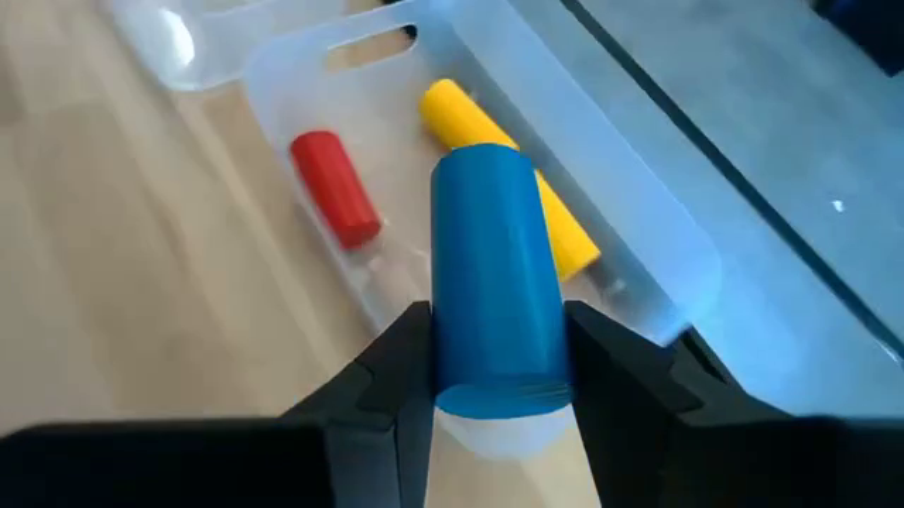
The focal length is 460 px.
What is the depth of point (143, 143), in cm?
25.0
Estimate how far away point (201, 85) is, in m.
0.27
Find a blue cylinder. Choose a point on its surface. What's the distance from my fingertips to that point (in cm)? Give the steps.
Where the fingertips would meet: at (496, 331), depth ≈ 10.9 cm
Blue cylinder: at (503, 369), depth ≈ 8.2 cm
Forward = object depth - fingertip depth = 8.2 - 10.9 = -2.7 cm
Right of the fingertips ≈ -0.1 cm
Down from the fingertips ≈ 0.2 cm
Total distance = sqrt(forward^2 + right^2 + down^2) = sqrt((-2.7)^2 + (-0.1)^2 + 0.2^2) = 2.7 cm
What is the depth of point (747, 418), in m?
0.06
